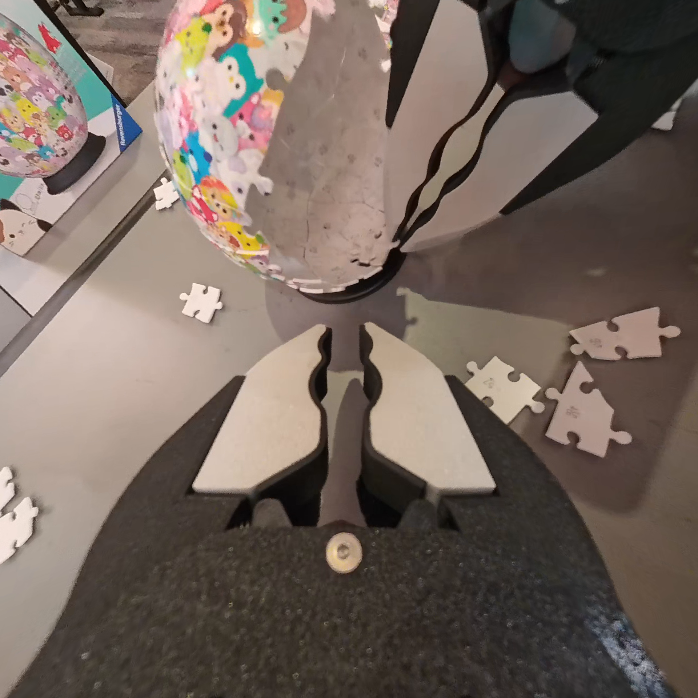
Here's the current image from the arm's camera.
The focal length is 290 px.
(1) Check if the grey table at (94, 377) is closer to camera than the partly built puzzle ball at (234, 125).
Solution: no
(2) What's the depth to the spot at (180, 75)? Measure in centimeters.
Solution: 9.4 cm
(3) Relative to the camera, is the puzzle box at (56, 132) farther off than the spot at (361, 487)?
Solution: yes
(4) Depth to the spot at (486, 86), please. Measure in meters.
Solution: 0.102 m
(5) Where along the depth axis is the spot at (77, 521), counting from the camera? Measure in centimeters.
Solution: 18.4 cm
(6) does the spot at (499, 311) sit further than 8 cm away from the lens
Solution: yes
